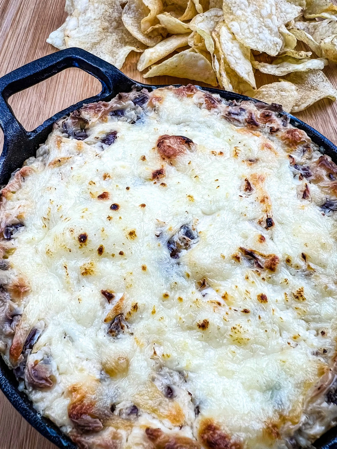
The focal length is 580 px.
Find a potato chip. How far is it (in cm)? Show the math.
Position in the image: (185, 67)
Edge pixels: (153, 66), (213, 70)
Span in pixels = √((213 - 153)² + (70 - 66)²) = 60 px
Actual span ≈ 4.9 cm
Distance from the camera = focal length × actual span / span in pixels = 580 × 4.9 / 60 = 47.4 cm
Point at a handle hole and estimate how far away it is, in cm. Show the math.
Position in the image: (53, 96)
Edge pixels: (14, 113), (94, 77)
Span in pixels = √((94 - 14)² + (113 - 77)²) = 88 px
Actual span ≈ 7.5 cm
Distance from the camera = focal length × actual span / span in pixels = 580 × 7.5 / 88 = 49.4 cm
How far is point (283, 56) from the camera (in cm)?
47.9
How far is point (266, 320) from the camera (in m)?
0.311
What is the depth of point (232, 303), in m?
0.314
